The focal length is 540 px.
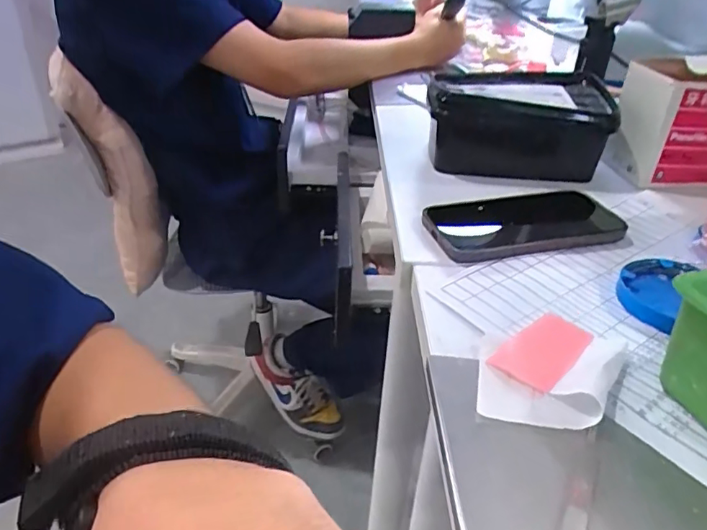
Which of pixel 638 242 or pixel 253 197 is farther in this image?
pixel 253 197

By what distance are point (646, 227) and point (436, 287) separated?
0.747 feet

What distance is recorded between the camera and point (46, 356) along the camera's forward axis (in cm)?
22.7

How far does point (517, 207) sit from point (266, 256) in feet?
1.865

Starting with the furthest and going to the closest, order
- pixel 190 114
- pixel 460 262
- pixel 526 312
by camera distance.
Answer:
1. pixel 190 114
2. pixel 460 262
3. pixel 526 312

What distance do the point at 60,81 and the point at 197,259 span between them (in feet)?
1.168

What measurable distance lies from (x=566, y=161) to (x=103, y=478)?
0.541 metres

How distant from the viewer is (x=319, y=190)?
2.926ft

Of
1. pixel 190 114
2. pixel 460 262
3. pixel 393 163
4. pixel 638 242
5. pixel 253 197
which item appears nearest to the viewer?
pixel 460 262

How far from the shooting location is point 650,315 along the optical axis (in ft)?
1.270

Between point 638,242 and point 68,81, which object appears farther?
point 68,81

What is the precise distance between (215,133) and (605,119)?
585 mm

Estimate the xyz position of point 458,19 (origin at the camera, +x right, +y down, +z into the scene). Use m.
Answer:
(0.170, -0.397, 0.874)

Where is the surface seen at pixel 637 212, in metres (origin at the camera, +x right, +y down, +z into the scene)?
(0.270, -0.050, 0.515)

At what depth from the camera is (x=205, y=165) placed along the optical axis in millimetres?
888

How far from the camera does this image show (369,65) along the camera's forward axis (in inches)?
32.88

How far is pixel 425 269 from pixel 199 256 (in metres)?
0.655

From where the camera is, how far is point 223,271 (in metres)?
0.985

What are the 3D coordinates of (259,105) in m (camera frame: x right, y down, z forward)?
(-0.432, -0.733, 2.488)

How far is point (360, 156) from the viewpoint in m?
1.017

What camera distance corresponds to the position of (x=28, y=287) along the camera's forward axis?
24.3 centimetres

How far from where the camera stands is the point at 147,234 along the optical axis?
0.966 m

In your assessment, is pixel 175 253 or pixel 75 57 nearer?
pixel 75 57
